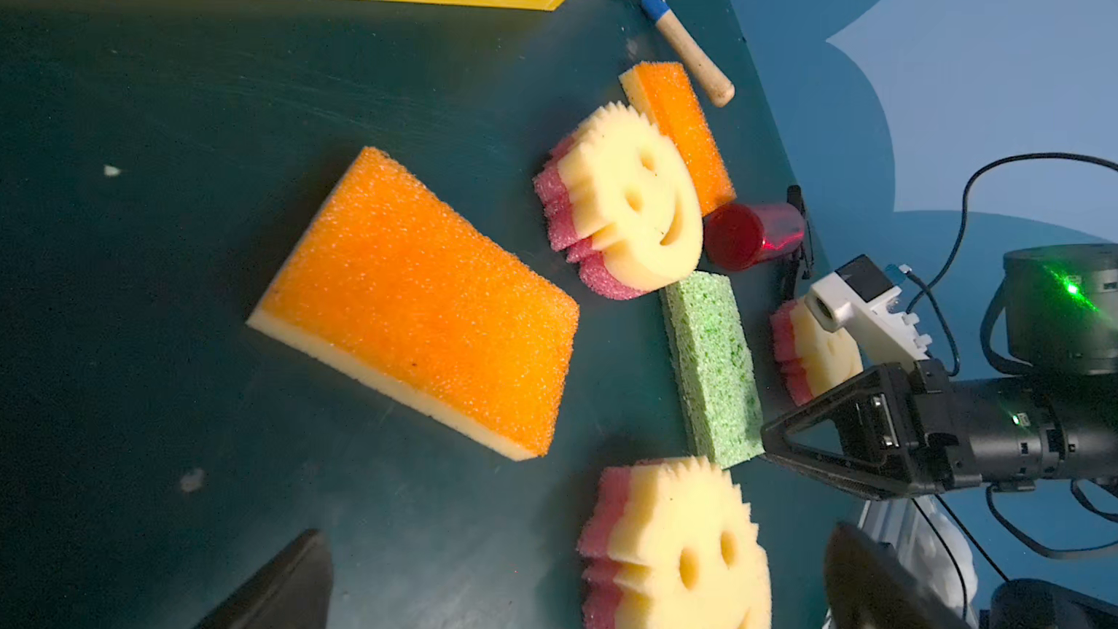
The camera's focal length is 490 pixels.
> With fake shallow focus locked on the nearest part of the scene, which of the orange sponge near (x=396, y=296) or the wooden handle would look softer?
the wooden handle
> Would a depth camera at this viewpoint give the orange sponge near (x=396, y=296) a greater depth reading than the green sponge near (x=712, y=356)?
no
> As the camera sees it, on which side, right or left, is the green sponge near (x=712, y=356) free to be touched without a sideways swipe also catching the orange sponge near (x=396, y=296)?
right
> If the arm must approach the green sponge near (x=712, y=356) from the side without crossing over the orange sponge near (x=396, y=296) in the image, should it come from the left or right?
right
